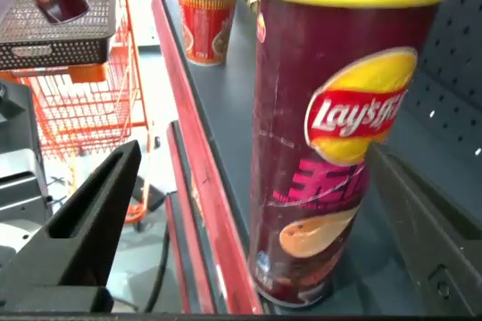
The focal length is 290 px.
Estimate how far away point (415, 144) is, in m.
0.36
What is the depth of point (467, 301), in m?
0.07
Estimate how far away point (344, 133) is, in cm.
12.2
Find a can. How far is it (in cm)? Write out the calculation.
Pixel: (205, 13)
Edges: (183, 32), (229, 32)
Size in pixels = 229 - 183 = 46 px
Real size ≈ 6.8 cm
Depth = focal length * real size / size in pixels = 290 * 6.8 / 46 = 42.9 cm
